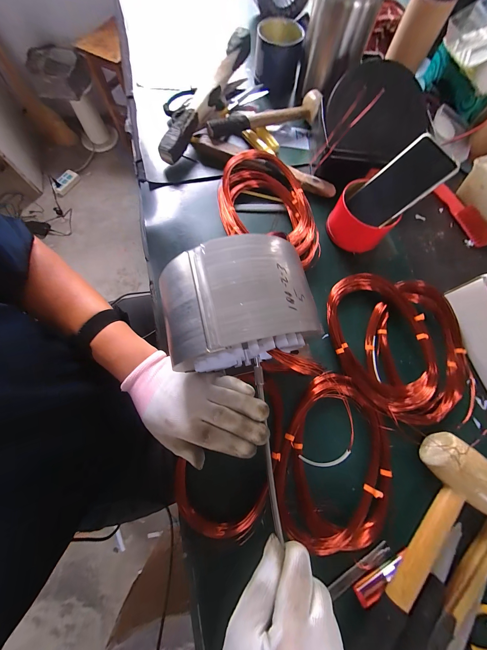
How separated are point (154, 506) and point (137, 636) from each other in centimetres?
30.9

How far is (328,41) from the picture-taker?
46.1cm

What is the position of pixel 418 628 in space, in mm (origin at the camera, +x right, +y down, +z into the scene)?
(198, 343, 258)

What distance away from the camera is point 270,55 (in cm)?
51.0

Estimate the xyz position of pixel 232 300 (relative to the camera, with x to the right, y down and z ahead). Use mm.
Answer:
(-9, -18, 171)

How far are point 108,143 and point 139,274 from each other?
3.464ft

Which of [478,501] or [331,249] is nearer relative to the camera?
[478,501]

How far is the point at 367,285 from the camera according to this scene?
38.7 centimetres

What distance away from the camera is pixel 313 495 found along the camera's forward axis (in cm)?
31.5

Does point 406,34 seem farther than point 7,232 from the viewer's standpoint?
Yes

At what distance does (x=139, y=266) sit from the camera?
122.8 cm

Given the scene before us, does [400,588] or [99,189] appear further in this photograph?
[99,189]

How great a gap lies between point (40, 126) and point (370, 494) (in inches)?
94.67

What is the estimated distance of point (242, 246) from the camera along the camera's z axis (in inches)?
7.18

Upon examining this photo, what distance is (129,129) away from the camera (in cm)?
49.1

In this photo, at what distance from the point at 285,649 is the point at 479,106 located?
0.904m

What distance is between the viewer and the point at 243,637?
0.537 feet

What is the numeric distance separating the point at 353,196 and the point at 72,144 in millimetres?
2024

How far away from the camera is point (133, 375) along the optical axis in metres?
0.277

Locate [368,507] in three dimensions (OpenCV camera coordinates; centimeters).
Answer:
(16.5, 24.0, 30.0)

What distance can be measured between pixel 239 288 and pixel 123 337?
20.3cm

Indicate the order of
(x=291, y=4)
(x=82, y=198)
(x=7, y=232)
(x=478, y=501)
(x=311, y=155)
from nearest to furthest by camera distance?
(x=7, y=232)
(x=478, y=501)
(x=311, y=155)
(x=291, y=4)
(x=82, y=198)

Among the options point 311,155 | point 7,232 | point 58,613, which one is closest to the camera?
point 7,232
